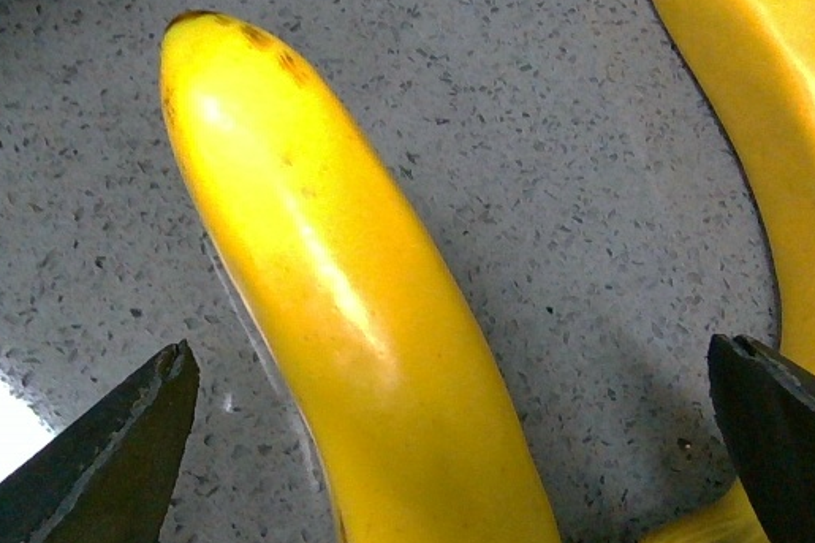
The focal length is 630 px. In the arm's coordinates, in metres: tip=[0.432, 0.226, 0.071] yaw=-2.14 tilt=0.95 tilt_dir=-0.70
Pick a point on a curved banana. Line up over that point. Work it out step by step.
Curved banana: pixel (344, 282)
Going straight down, the gripper lands at: (420, 367)
Offset right in the picture ≈ -0.014 m
Offset up in the picture ≈ 0.014 m
Picture right, in the arm's axes = (cos(yaw), sin(yaw)) = (cos(-2.14), sin(-2.14)) = (-0.539, -0.842)
Picture up, in the arm's axes = (-sin(yaw), cos(yaw)) = (0.842, -0.539)
Move = offset right × picture right + offset up × picture up = -0.014 × (-0.539, -0.842) + 0.014 × (0.842, -0.539) = (0.019, 0.004) m
New position = tip + move = (0.432, 0.226) + (0.019, 0.004) = (0.451, 0.230) m
Distance to move = √(0.019² + 0.004²) = 0.019 m
Lined up already (within 0.02 m)? 0.019 < 0.02, so yes
